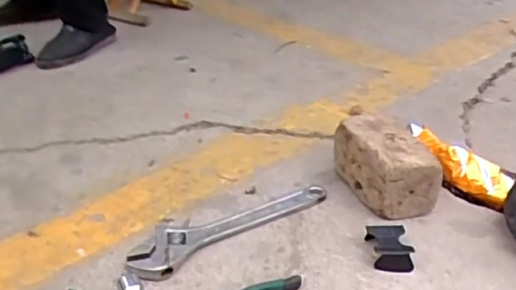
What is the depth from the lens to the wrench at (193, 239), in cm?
88.2
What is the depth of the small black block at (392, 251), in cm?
82.9
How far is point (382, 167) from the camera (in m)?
0.916
